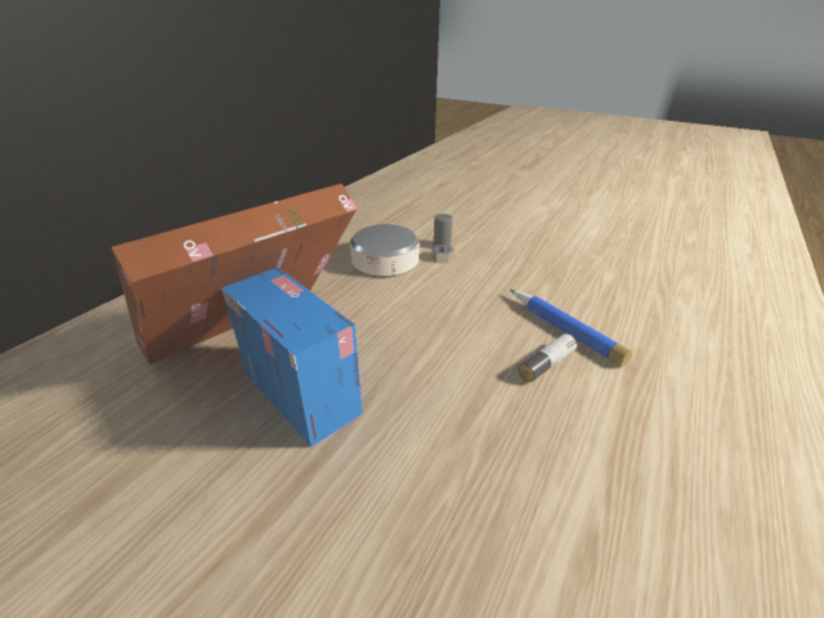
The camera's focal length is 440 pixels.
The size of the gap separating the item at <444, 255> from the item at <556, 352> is 18.8 cm.
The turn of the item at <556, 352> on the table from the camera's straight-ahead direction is 49°.
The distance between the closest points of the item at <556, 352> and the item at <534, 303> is 1.6 cm.
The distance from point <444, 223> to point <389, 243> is 8.6 cm.
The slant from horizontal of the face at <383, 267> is 90°.
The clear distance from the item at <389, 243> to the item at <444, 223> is 3.3 cm.
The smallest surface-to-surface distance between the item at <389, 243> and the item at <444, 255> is 1.7 cm.
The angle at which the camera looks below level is 35°.
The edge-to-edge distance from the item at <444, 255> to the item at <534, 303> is 9.9 cm.
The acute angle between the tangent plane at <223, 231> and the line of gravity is 52°.
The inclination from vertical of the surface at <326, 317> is 90°.
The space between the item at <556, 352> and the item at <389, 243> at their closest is 19.7 cm.
